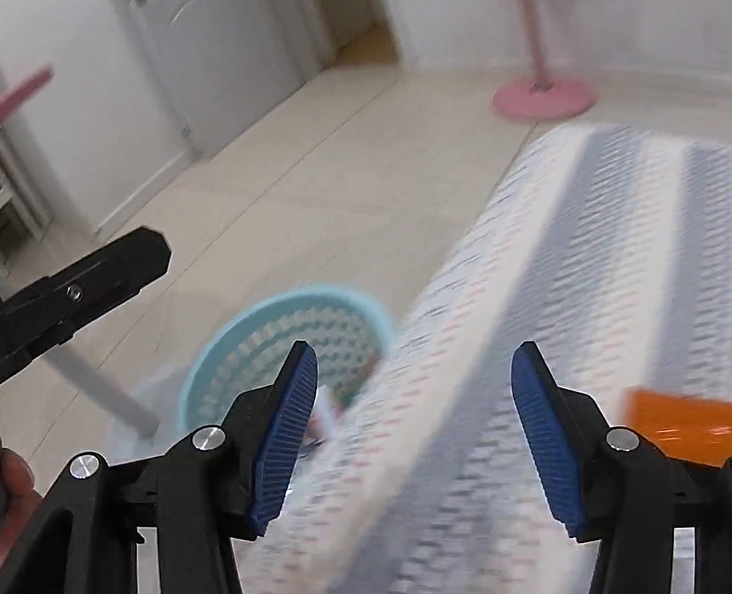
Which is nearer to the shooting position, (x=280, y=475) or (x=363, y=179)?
(x=280, y=475)

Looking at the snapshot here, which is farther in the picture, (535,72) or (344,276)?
(535,72)

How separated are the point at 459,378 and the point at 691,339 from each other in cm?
17.6

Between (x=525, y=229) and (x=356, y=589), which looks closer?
(x=356, y=589)

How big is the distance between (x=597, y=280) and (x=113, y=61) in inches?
79.18

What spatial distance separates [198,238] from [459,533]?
1.400 metres

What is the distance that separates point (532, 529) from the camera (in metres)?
0.223

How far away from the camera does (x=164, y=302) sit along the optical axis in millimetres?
1243

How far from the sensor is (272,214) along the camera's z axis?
4.506 feet

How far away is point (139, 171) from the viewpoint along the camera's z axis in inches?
71.04

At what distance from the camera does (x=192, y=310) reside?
117.2 cm

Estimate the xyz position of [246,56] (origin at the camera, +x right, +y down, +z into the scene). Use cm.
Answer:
(-63.7, -118.3, 194.3)

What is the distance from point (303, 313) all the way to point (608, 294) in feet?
1.147

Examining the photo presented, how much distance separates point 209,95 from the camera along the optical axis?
1.859m

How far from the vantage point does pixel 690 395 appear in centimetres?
23.4

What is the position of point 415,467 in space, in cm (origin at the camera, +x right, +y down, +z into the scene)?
(3.0, 11.2, 27.6)

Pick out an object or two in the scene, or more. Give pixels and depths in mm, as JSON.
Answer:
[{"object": "orange packet", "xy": [699, 422], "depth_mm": 212}, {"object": "striped cloth", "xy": [669, 225], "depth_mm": 327}]

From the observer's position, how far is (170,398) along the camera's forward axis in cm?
91.3
